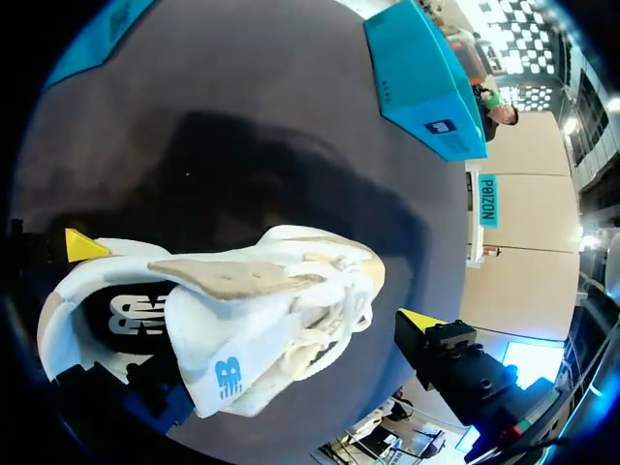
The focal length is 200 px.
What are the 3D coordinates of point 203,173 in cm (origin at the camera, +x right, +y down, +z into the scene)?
(-10.1, -5.4, 14.5)

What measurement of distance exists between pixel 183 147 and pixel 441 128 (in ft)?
1.34

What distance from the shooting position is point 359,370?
0.978 ft

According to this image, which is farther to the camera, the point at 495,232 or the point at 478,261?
the point at 495,232

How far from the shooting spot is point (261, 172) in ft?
0.59

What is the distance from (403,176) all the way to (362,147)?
0.376 ft

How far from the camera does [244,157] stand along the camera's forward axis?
0.547 ft

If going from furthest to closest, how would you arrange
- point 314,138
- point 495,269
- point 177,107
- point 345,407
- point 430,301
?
point 495,269 → point 430,301 → point 345,407 → point 314,138 → point 177,107

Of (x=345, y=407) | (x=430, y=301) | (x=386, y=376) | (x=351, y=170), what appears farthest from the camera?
(x=430, y=301)

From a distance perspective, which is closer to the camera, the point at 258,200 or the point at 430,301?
the point at 258,200

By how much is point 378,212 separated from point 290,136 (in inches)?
6.53

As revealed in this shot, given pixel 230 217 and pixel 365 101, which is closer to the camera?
pixel 230 217

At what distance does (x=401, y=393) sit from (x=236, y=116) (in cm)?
301.4

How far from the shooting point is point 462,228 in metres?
0.64

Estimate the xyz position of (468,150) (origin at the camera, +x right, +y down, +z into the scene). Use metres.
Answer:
(0.366, -0.222, 0.386)

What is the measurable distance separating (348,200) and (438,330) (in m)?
0.20

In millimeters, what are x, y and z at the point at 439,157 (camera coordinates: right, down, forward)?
(315, -221, 462)

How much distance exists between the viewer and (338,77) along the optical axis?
22.8 centimetres

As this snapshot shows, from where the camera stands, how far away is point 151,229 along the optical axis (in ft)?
0.40

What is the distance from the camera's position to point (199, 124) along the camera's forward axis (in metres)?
0.14

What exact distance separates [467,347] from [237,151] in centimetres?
21.3

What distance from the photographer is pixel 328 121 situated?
8.79 inches

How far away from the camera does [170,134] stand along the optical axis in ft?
0.39
